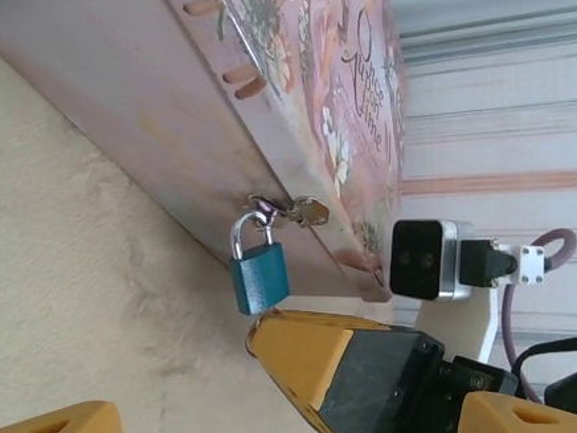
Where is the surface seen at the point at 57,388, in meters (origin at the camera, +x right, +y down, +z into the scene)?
(-0.084, 0.062, 0.184)

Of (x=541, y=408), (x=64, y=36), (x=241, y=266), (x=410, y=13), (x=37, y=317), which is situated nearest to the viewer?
(x=541, y=408)

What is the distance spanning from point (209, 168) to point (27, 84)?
7.0cm

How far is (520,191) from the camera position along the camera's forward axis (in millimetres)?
776

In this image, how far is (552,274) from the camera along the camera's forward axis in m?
0.733

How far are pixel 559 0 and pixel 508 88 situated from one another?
156 mm

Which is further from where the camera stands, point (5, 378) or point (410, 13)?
point (410, 13)

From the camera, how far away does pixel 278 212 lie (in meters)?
0.221

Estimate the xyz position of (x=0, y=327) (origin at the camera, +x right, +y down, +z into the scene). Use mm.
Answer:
(-93, 36, 164)

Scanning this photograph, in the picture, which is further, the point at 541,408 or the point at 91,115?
the point at 91,115

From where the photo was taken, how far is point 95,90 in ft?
0.569

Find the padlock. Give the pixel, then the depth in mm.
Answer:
(261,277), 213 mm

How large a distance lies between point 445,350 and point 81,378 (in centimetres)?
17.4

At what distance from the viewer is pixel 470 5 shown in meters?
0.860

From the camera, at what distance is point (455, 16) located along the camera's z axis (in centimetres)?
87.3

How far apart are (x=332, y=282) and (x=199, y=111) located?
0.142 m

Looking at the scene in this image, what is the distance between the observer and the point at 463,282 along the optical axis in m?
0.257

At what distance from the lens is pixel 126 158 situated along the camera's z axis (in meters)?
0.210
